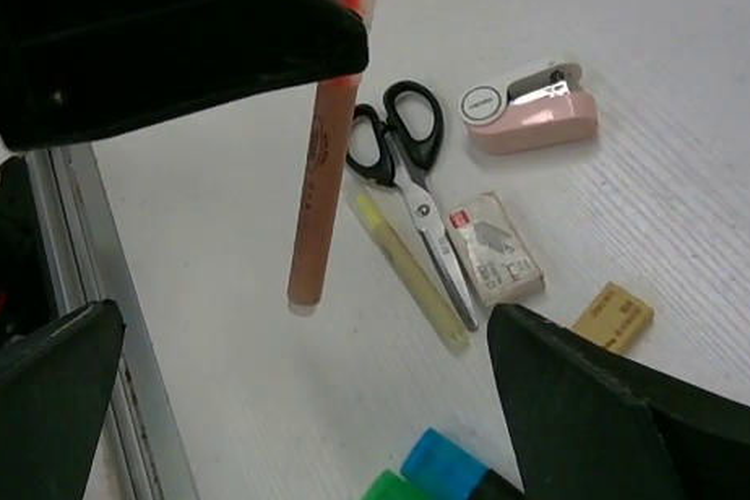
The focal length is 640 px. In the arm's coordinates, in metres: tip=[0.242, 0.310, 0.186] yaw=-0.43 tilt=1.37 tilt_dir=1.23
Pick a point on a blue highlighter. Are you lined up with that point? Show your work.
Blue highlighter: pixel (471, 492)
Spot straight below the gripper: (476, 440)
Error right in the picture: about -0.001 m
Error up in the picture: about -0.024 m
Picture right, in the arm's axes = (cos(yaw), sin(yaw)) = (cos(-0.43), sin(-0.43)) = (0.909, -0.417)
Picture up, in the arm's axes = (-sin(yaw), cos(yaw)) = (0.417, 0.909)
Move = error right * picture right + error up * picture up = -0.001 * (0.909, -0.417) + (-0.024) * (0.417, 0.909) = (-0.011, -0.021) m
Target = tip + move = (0.242, 0.310) + (-0.011, -0.021) = (0.231, 0.289) m
Length of the move = sqrt((-0.011)^2 + (-0.021)^2) = 0.024 m
Lined up (within 0.02 m)? 0.024 >= 0.02, so no
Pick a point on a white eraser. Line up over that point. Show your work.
White eraser: pixel (507, 273)
Spot straight below the gripper: (476, 440)
Error right in the picture: about 0.027 m
Error up in the picture: about 0.072 m
Picture right, in the arm's axes = (cos(yaw), sin(yaw)) = (cos(-0.43), sin(-0.43)) = (0.909, -0.417)
Picture up, in the arm's axes = (-sin(yaw), cos(yaw)) = (0.417, 0.909)
Move = error right * picture right + error up * picture up = 0.027 * (0.909, -0.417) + 0.072 * (0.417, 0.909) = (0.055, 0.054) m
Target = tip + move = (0.242, 0.310) + (0.055, 0.054) = (0.297, 0.364) m
Length of the move = sqrt(0.055^2 + 0.054^2) = 0.077 m
Lined up already (within 0.02 m)? 0.077 >= 0.02, so no
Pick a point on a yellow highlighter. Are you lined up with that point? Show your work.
Yellow highlighter: pixel (445, 322)
Spot straight below the gripper: (476, 440)
Error right in the picture: about -0.006 m
Error up in the picture: about 0.057 m
Picture right, in the arm's axes = (cos(yaw), sin(yaw)) = (cos(-0.43), sin(-0.43)) = (0.909, -0.417)
Picture up, in the arm's axes = (-sin(yaw), cos(yaw)) = (0.417, 0.909)
Move = error right * picture right + error up * picture up = -0.006 * (0.909, -0.417) + 0.057 * (0.417, 0.909) = (0.018, 0.054) m
Target = tip + move = (0.242, 0.310) + (0.018, 0.054) = (0.260, 0.364) m
Length of the move = sqrt(0.018^2 + 0.054^2) = 0.057 m
Lined up (within 0.02 m)? 0.057 >= 0.02, so no
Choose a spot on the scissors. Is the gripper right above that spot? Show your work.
Scissors: pixel (406, 156)
Spot straight below the gripper: (476, 440)
Error right in the picture: about -0.017 m
Error up in the picture: about 0.158 m
Picture right, in the arm's axes = (cos(yaw), sin(yaw)) = (cos(-0.43), sin(-0.43)) = (0.909, -0.417)
Picture up, in the arm's axes = (-sin(yaw), cos(yaw)) = (0.417, 0.909)
Move = error right * picture right + error up * picture up = -0.017 * (0.909, -0.417) + 0.158 * (0.417, 0.909) = (0.050, 0.151) m
Target = tip + move = (0.242, 0.310) + (0.050, 0.151) = (0.292, 0.461) m
Length of the move = sqrt(0.050^2 + 0.151^2) = 0.159 m
Lined up (within 0.02 m)? 0.159 >= 0.02, so no
